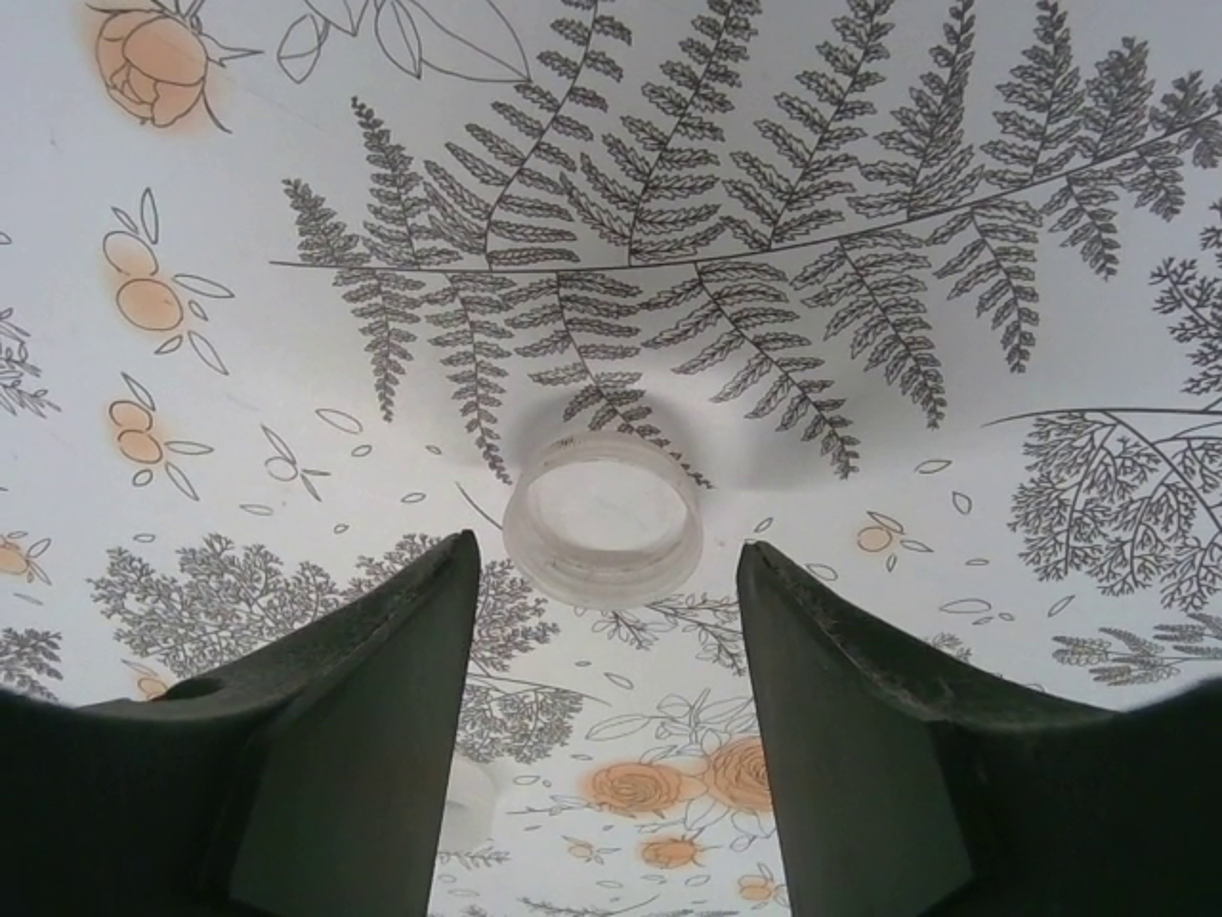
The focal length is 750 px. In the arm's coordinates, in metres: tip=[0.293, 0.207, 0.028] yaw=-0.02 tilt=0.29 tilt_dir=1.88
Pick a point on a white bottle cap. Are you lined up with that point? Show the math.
White bottle cap: pixel (604, 533)
Where the gripper would land: (614, 498)
Offset right in the picture ≈ -0.002 m
Offset up in the picture ≈ -0.010 m
Picture right, in the arm's axes = (cos(yaw), sin(yaw)) = (cos(-0.02), sin(-0.02)) = (1.000, -0.020)
Picture up, in the arm's axes = (-sin(yaw), cos(yaw)) = (0.020, 1.000)
Move = offset right × picture right + offset up × picture up = -0.002 × (1.000, -0.020) + (-0.010) × (0.020, 1.000) = (-0.002, -0.010) m
Target = tip + move = (0.293, 0.207) + (-0.002, -0.010) = (0.291, 0.197) m
Distance to move = √((-0.002)² + (-0.010)²) = 0.010 m
Lined up (within 0.02 m)? 0.010 < 0.02, so yes
